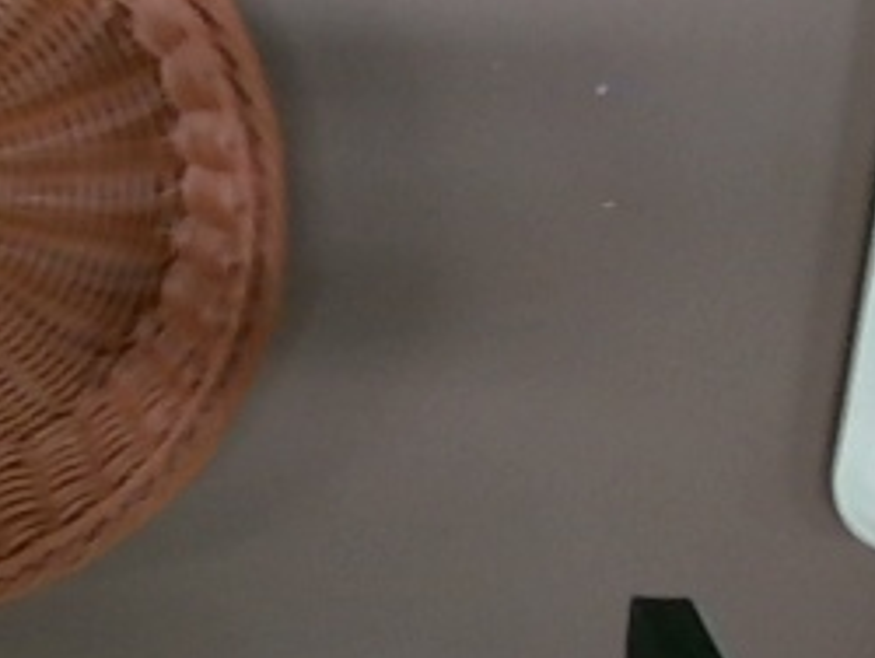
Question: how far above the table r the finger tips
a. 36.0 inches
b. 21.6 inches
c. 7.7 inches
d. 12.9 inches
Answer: d

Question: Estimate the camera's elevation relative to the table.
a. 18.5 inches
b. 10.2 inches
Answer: a

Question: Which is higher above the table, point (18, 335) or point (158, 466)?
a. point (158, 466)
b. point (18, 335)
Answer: a

